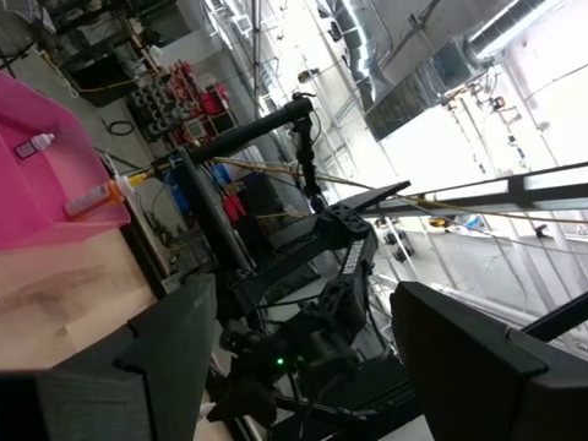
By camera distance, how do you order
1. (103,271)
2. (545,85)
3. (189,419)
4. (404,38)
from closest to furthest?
(189,419)
(103,271)
(545,85)
(404,38)

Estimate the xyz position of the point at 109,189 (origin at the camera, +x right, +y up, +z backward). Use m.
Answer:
(-0.254, 0.043, -0.530)

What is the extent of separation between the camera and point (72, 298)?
446mm

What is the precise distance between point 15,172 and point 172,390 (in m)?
0.363

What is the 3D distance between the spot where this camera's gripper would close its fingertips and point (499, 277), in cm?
416.9

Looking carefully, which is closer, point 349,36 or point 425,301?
point 425,301

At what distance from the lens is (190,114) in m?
3.853

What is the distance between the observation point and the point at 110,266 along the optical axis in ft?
1.970

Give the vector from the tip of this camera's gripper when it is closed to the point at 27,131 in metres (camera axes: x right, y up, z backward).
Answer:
(-0.370, 0.142, -0.412)

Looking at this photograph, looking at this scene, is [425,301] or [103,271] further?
[103,271]

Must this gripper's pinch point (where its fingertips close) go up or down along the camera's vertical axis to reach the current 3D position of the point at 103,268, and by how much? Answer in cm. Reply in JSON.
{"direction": "down", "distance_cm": 5.2}

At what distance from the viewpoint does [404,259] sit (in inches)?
188.61

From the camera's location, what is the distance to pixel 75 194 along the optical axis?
56.4cm

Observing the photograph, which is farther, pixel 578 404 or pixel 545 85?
pixel 545 85

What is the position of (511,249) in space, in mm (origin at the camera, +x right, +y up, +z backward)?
(1862, -248, -3498)

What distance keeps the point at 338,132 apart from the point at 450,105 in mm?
1724

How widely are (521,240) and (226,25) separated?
3.739 meters

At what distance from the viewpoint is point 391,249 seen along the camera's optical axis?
4.775 meters

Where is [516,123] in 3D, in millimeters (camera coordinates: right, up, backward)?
(1550, 681, -2855)

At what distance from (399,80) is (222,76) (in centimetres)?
205.6

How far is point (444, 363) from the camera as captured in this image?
8.1cm

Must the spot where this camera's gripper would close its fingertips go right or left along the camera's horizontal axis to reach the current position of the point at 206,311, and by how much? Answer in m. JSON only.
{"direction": "left", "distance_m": 0.024}

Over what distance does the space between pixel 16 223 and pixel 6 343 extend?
105 mm

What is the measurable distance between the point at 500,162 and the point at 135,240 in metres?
3.067

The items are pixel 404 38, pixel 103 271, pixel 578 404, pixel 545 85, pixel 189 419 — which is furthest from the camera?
pixel 404 38

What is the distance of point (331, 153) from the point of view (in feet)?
16.052

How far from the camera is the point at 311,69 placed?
4.644 metres
